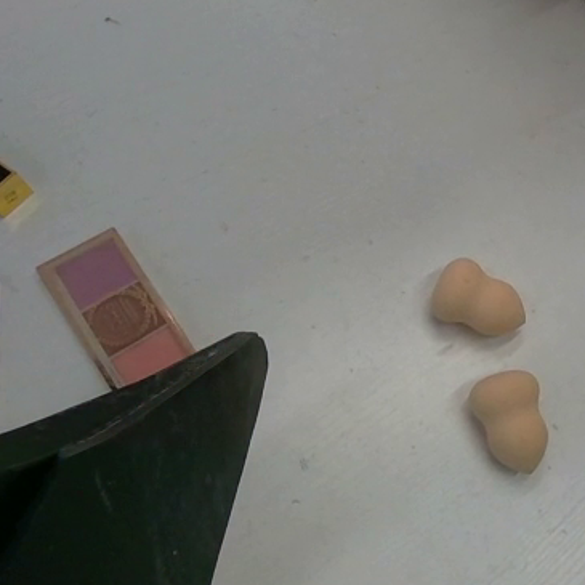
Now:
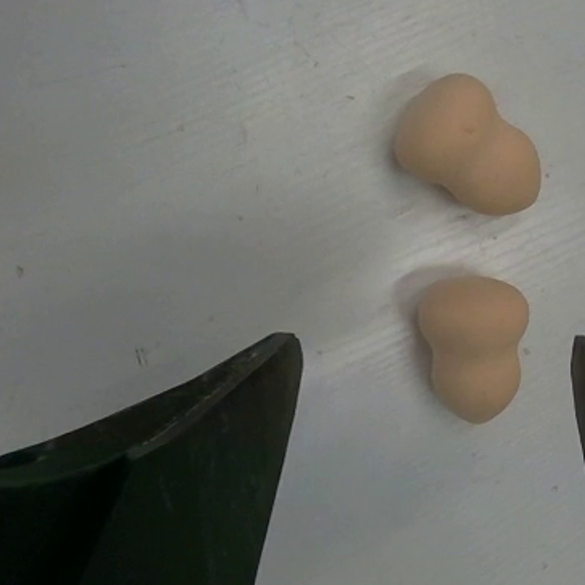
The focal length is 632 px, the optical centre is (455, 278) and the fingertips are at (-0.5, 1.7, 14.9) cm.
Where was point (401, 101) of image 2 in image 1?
[431, 288]
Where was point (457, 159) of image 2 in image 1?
[465, 298]
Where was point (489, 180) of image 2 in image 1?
[489, 307]
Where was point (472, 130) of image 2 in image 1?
[469, 280]
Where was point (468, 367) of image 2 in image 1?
[505, 421]
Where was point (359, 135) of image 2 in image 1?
[411, 310]
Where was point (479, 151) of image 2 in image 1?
[478, 292]
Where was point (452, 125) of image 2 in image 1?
[457, 280]
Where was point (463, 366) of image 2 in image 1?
[501, 420]
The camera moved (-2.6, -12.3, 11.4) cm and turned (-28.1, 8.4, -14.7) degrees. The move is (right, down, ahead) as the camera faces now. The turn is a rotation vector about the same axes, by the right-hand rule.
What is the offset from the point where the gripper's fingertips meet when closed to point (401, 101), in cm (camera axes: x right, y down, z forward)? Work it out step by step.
Match in image 1: (431, 288)
Lens distortion: small
Without the rotation = (431, 288) rotated by (28.1, -8.4, 14.7) degrees = (369, -68)
Shift in y = -68 - 101 = -169 px
Pixels from centre = -68 - 278 = -346 px
Depth = (focal length * move down - pixels from centre * move ahead) / shift = (632 * (-12.3) - (-346) * 11.4) / (-169) = (-7773.6 - (-3944.4)) / (-169) = -3829.2 / (-169) = 22.7 cm
Right of the camera = (x - centre x) * depth / focal length = (401 - 455) * 22.7 / 632 = -1.9 cm
Down from the camera = (y - centre y) * depth / focal length = (101 - 278) * 22.7 / 632 = -6.4 cm
From the fingertips = (right, down, depth) - fingertips = (-1.9, -6.4, 22.7) - (-0.5, 1.7, 14.9) = (-1.4, -8.1, 7.8) cm
Would closing now pinch that exact spot? no
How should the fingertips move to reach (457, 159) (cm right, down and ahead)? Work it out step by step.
Match in image 1: (465, 298)
Lens distortion: small
Without the rotation = (465, 298) rotated by (28.1, -8.4, 14.7) degrees = (404, -43)
Shift in y = -43 - 159 = -202 px
Pixels from centre = -43 - 278 = -321 px
Depth = (focal length * move down - pixels from centre * move ahead) / shift = (632 * (-12.3) - (-321) * 11.4) / (-202) = (-7773.6 - (-3659.4)) / (-202) = -4114.2 / (-202) = 20.4 cm
Right of the camera = (x - centre x) * depth / focal length = (457 - 455) * 20.4 / 632 = 0.1 cm
Down from the camera = (y - centre y) * depth / focal length = (159 - 278) * 20.4 / 632 = -3.8 cm
From the fingertips = (right, down, depth) - fingertips = (0.1, -3.8, 20.4) - (-0.5, 1.7, 14.9) = (0.6, -5.5, 5.5) cm
Would closing now pinch that exact spot? no
